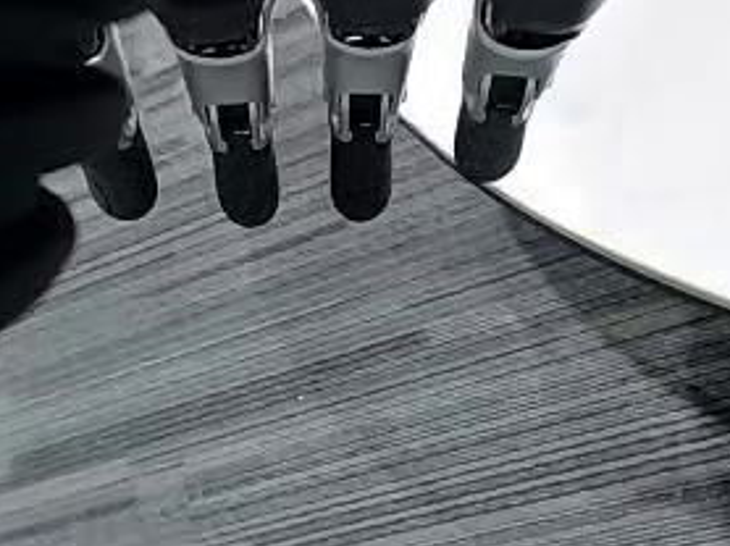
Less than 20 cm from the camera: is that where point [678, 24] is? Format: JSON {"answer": false}
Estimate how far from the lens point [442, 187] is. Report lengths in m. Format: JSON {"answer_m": 0.742}
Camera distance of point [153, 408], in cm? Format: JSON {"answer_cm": 82.3}
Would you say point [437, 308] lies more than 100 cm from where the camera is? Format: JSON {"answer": false}
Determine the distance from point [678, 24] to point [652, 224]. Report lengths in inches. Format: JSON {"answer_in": 2.9}
